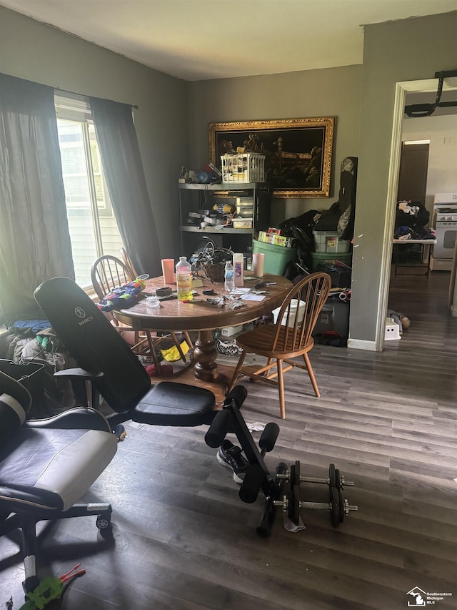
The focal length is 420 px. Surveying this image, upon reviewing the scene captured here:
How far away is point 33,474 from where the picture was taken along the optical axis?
1.47 metres

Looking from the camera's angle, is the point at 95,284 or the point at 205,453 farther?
the point at 95,284

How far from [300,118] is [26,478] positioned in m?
4.06

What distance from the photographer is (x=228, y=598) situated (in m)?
1.50

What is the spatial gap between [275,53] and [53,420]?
3461 mm

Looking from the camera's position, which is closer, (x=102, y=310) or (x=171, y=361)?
(x=102, y=310)

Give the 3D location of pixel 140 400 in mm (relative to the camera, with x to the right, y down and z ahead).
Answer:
(-428, 464, 2051)

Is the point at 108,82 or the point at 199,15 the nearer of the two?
the point at 199,15

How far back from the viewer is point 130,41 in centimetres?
332

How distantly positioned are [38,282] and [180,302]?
1156 millimetres

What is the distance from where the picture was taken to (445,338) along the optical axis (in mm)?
3914

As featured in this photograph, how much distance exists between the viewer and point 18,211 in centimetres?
280

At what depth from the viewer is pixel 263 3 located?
265 centimetres

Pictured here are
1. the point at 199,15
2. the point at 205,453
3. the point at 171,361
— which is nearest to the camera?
the point at 205,453

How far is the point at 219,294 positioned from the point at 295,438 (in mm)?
965

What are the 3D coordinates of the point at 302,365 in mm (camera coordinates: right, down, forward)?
(553, 449, 3166)

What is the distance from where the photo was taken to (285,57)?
3785 mm

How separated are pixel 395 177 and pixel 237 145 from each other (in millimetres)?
1955

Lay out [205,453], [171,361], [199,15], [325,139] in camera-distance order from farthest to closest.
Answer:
[325,139], [171,361], [199,15], [205,453]

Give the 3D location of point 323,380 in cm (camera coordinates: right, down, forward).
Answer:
(71, 56, 315)

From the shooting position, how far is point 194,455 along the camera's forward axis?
2.30 metres

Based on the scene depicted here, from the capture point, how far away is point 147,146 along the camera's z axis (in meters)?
4.15

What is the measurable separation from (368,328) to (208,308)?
1.85 meters
